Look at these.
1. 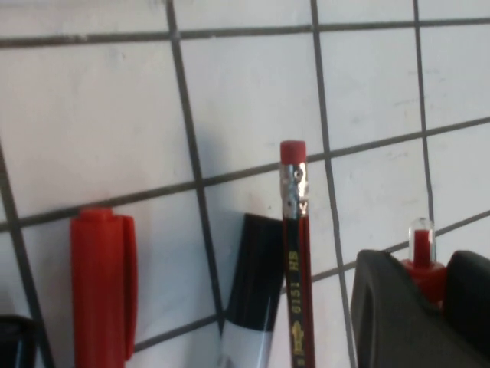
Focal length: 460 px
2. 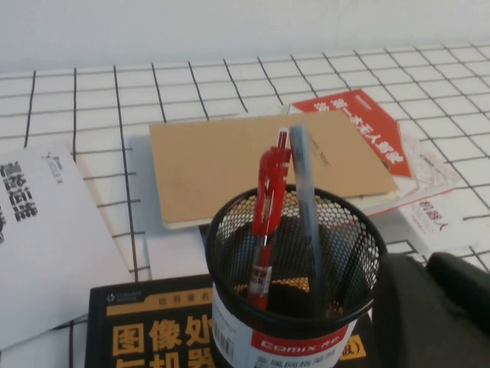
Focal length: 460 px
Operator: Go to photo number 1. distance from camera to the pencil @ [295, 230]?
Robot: 124 mm.
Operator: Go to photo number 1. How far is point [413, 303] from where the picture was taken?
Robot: 83 mm.
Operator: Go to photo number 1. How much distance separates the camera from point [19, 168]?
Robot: 118 mm.
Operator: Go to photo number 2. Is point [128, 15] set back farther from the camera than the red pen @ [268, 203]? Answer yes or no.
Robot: Yes.
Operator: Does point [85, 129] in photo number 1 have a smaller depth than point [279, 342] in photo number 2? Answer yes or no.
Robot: Yes.
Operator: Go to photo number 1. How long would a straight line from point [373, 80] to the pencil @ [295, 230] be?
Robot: 84 mm.
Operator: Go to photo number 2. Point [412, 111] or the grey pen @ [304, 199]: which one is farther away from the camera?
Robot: Point [412, 111].
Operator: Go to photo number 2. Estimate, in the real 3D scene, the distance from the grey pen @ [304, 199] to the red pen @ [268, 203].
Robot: 20 mm.
